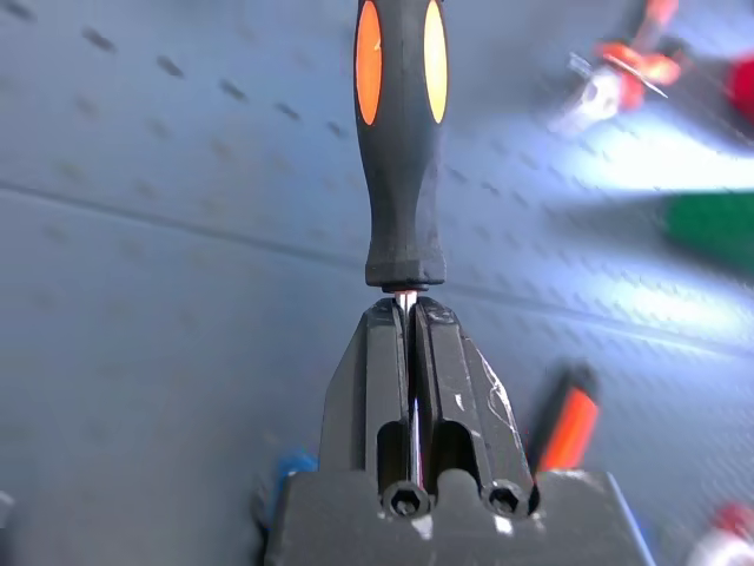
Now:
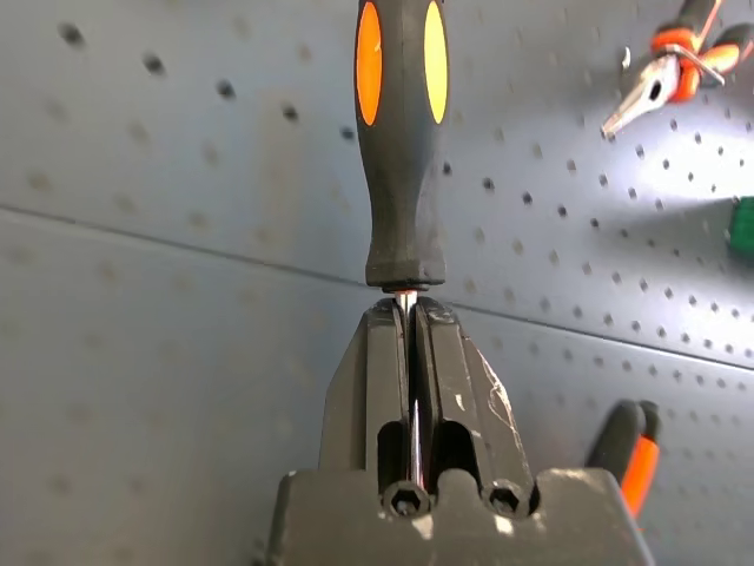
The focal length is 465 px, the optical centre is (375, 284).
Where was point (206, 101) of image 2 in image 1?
[212, 98]
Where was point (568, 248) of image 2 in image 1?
[524, 231]
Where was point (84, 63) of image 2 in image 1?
[107, 62]
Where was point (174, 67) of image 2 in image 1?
[185, 67]
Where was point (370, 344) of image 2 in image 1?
on the gripper
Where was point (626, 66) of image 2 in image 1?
[579, 71]
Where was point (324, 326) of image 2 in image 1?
[312, 296]
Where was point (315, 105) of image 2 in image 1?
[306, 102]
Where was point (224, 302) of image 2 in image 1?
[227, 274]
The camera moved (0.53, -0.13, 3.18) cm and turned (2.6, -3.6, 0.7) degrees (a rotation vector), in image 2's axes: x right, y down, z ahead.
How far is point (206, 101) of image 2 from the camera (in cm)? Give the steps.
Match in image 1: (212, 98)
Lens distortion: small
With the camera's turn undone = (212, 98) rotated by (-2.6, 3.6, -0.7) degrees = (244, 127)
Parallax in x = 244 - 206 = 38 px
Pixels from centre = 244 - 375 = -131 px
Depth = (focal length * move right - pixels from centre * move ahead) / parallax = (465 * 0.53 - (-131) * 3.18) / 38 = (246.45 - (-416.58)) / 38 = 663.03 / 38 = 17.4 cm
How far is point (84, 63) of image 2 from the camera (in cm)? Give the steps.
Match in image 1: (107, 62)
Lens distortion: small
With the camera's turn undone = (107, 62) rotated by (-2.6, 3.6, -0.7) degrees = (147, 97)
Parallax in x = 147 - 84 = 63 px
Pixels from centre = 147 - 375 = -228 px
Depth = (focal length * move right - pixels from centre * move ahead) / parallax = (465 * 0.53 - (-228) * 3.18) / 63 = (246.45 - (-725.04)) / 63 = 971.49 / 63 = 15.4 cm
